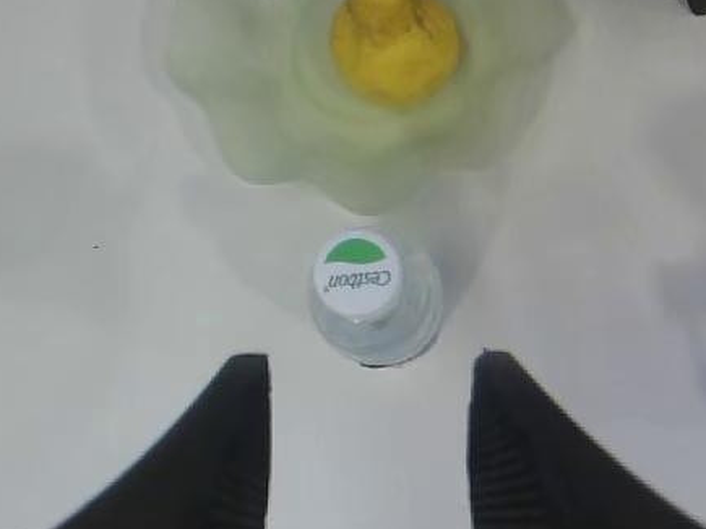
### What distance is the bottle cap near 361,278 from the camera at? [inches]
11.0 in

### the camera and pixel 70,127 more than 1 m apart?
no

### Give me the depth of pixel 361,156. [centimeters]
46.0 cm

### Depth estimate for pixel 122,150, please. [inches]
19.1 in

